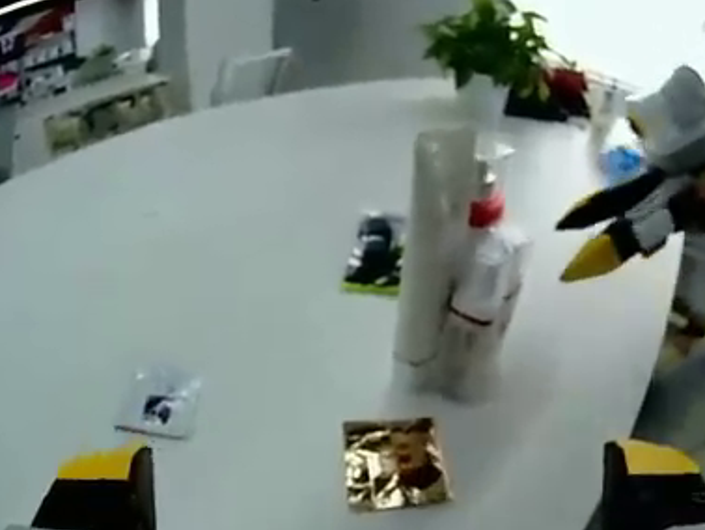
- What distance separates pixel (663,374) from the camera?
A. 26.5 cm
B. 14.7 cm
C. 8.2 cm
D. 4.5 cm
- A. 26.5 cm
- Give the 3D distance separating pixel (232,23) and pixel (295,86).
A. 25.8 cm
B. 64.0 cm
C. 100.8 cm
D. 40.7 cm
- C. 100.8 cm
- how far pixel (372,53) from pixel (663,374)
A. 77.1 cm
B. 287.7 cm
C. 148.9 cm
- B. 287.7 cm
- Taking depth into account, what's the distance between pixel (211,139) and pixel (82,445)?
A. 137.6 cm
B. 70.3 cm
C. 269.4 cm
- B. 70.3 cm
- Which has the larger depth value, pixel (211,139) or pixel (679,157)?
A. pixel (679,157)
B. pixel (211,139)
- B. pixel (211,139)
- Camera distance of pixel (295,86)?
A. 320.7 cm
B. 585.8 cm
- A. 320.7 cm
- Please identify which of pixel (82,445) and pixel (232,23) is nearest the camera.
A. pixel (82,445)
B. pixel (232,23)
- A. pixel (82,445)
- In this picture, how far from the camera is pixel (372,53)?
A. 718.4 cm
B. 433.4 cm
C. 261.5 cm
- C. 261.5 cm
